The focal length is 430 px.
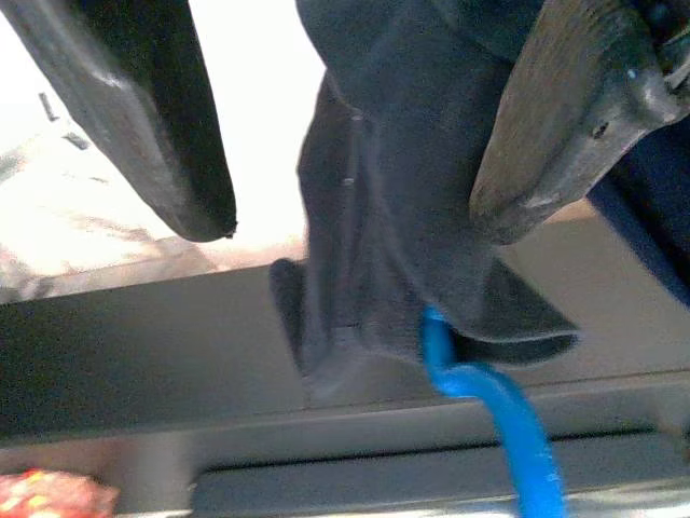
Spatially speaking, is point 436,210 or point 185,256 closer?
point 436,210

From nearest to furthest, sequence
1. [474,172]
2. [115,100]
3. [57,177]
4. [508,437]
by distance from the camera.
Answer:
[115,100] → [508,437] → [474,172] → [57,177]

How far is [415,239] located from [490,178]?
2.3 centimetres

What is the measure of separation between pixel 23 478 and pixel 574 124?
1.007 metres

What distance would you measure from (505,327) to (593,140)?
4.6 centimetres

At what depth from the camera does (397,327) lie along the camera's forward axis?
0.110 metres

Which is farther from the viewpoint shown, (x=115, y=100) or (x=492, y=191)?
(x=492, y=191)

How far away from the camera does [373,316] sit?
0.386ft

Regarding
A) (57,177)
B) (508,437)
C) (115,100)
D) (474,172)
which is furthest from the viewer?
(57,177)

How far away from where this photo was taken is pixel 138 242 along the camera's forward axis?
1106 mm

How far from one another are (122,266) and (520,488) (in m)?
1.262

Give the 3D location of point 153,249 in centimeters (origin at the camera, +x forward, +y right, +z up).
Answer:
(112.5, -50.1, 4.3)

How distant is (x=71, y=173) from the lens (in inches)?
37.61

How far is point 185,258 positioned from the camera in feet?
3.769

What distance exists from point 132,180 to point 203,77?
0.82 inches

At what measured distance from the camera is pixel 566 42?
0.062 meters

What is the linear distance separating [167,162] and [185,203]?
0.011m

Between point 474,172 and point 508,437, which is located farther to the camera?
point 474,172

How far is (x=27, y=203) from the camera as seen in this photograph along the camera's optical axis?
1.016 metres

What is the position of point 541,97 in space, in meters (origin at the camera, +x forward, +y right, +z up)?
(0.068, 0.031, 0.027)

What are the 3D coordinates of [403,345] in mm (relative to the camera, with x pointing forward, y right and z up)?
(109, 15, -20)

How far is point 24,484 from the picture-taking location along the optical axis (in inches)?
29.79

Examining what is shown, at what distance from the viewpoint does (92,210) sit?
3.385ft
